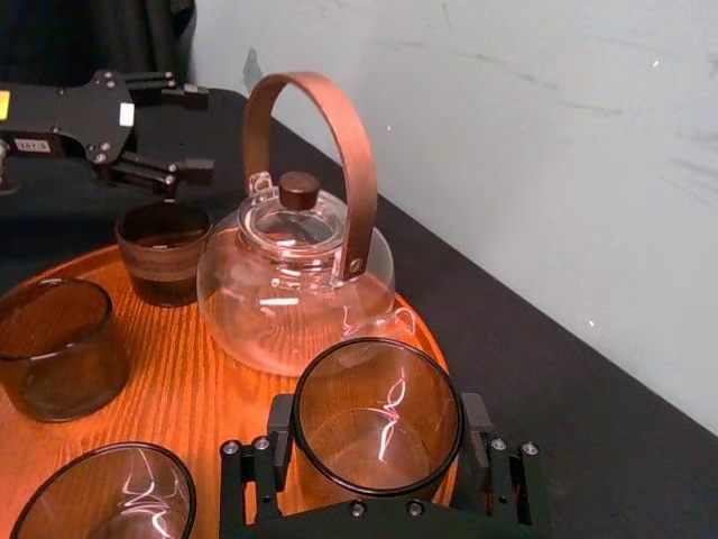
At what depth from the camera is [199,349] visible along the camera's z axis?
0.323 m

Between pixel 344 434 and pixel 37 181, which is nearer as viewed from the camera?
pixel 344 434

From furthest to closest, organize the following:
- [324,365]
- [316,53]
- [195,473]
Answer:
[316,53] → [195,473] → [324,365]

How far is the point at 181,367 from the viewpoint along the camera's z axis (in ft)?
1.012

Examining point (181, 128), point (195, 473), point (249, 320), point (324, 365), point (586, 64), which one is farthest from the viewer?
point (181, 128)

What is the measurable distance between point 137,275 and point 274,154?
33.3 cm

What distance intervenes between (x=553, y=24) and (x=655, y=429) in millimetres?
306

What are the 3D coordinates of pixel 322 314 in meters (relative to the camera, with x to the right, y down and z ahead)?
(-0.025, 0.024, 0.279)

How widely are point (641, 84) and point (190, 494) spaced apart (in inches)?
14.12

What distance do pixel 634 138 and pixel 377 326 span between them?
0.732 feet

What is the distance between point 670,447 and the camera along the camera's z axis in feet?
0.994

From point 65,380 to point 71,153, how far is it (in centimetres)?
15.6

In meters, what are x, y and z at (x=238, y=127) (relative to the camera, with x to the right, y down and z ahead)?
(-0.189, -0.228, 0.674)

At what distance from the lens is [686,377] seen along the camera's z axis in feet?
1.069

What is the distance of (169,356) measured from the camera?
0.315 metres

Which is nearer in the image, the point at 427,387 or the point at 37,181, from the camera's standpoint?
the point at 427,387

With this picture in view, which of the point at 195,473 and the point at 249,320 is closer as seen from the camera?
the point at 195,473

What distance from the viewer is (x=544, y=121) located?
0.356 meters

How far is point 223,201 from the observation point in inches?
19.61

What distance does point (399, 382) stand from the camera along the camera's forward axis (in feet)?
0.657

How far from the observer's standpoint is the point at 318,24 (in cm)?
55.9

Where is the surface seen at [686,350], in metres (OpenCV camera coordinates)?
(0.238, 0.055, 0.320)

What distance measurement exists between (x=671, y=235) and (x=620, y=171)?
0.187 feet
